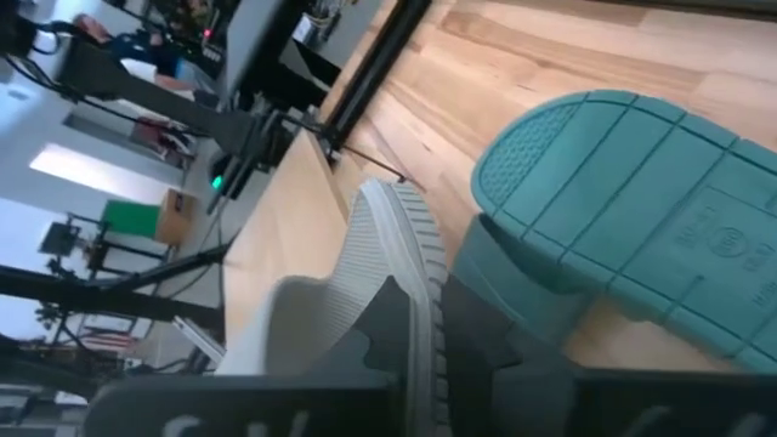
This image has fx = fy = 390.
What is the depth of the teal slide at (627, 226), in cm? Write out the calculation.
Real size ~ 11.0 cm
Edges: (617, 301), (647, 97)
Apparent size = sqrt((647 - 617)**2 + (301 - 97)**2) = 206 px
Depth = focal length * real size / apparent size = 390 * 11.0 / 206 = 20.8 cm
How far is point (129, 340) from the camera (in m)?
5.463
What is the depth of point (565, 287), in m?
0.247
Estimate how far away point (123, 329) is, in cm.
549.0
